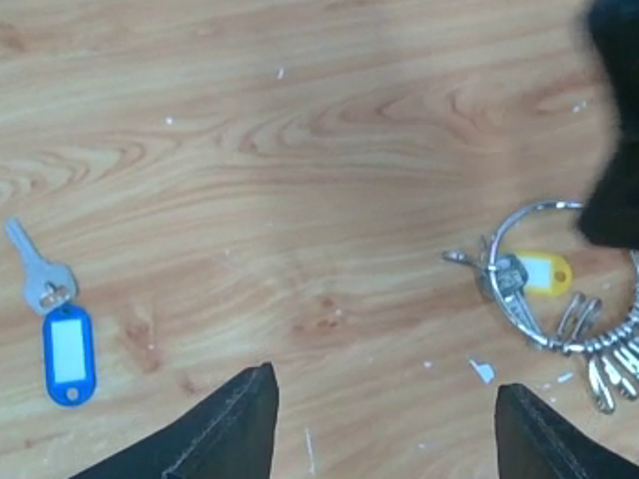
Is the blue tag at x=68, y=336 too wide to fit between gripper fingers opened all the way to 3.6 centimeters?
No
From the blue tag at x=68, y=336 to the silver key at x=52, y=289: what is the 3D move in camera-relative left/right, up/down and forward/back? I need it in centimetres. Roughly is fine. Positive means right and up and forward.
[-1, +2, +0]
